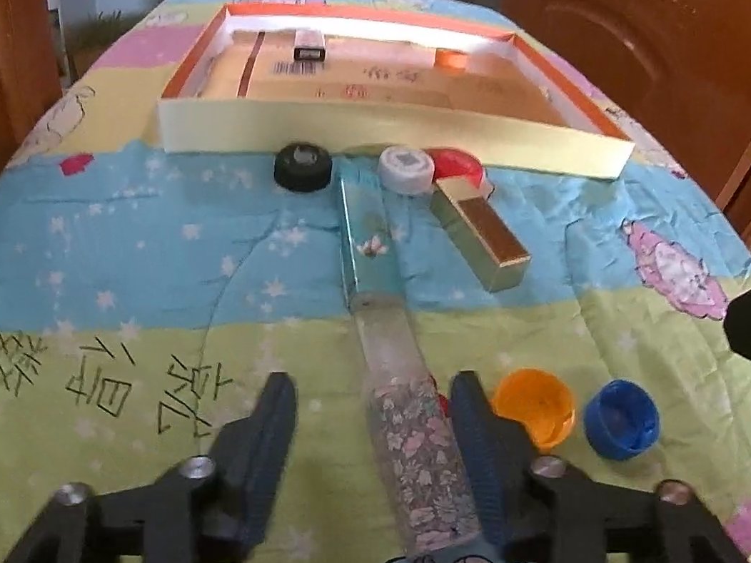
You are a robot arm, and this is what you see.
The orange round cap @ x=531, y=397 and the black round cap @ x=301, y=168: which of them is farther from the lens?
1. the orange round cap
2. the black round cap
2
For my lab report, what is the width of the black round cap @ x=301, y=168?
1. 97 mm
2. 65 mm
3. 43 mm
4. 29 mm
4
